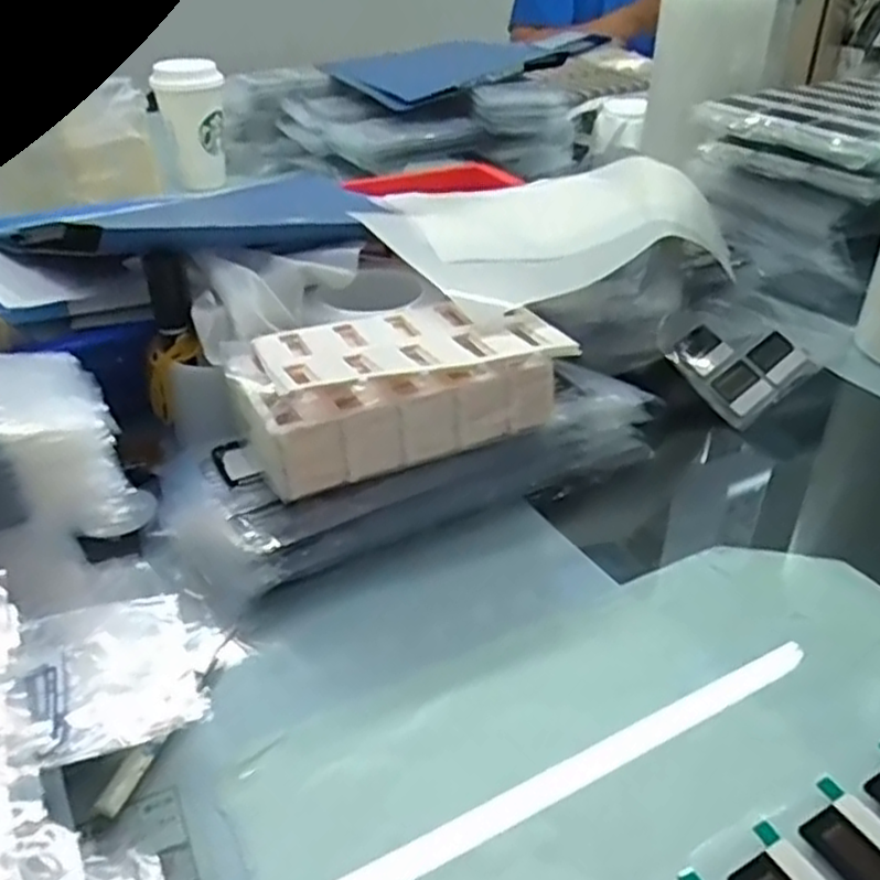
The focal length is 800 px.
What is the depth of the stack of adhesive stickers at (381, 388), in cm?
50.7
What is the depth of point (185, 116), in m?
1.01
